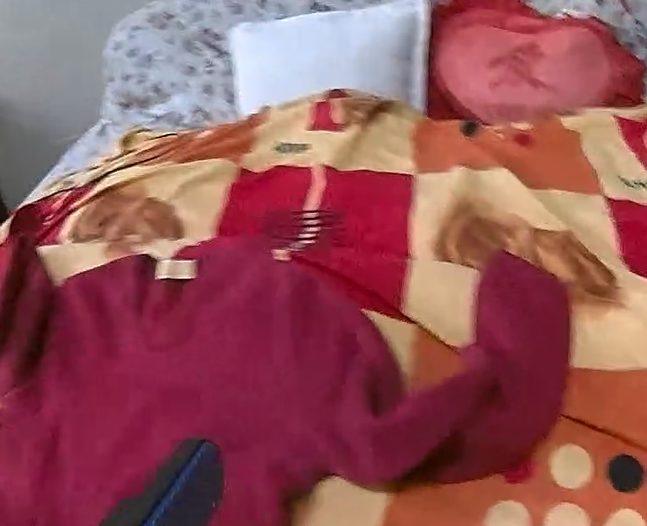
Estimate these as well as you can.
Operator: How far is the heart-shaped cushion at column 528, row 64 from where the picture was taken?
[A] 85.4 centimetres
[B] 167.8 centimetres
Robot: A
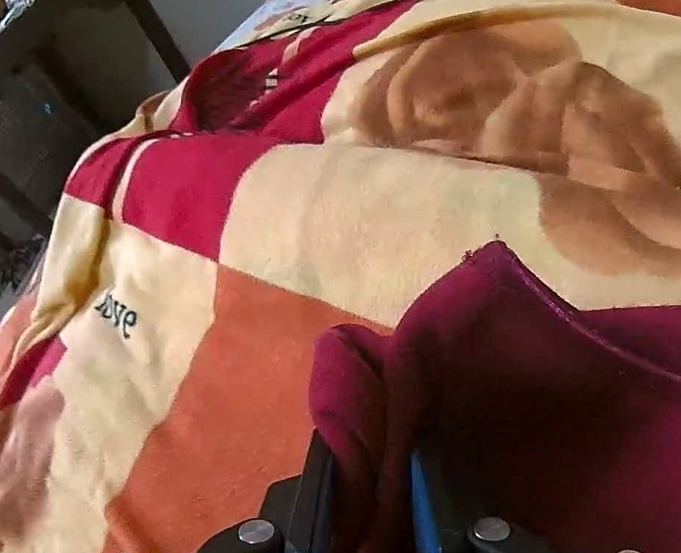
Operator: How far is the dark wooden cabinet at column 11, row 97 from where the picture was taken?
[A] 79.7 centimetres
[B] 276.5 centimetres
[C] 148.5 centimetres
[D] 42.8 centimetres
Robot: C
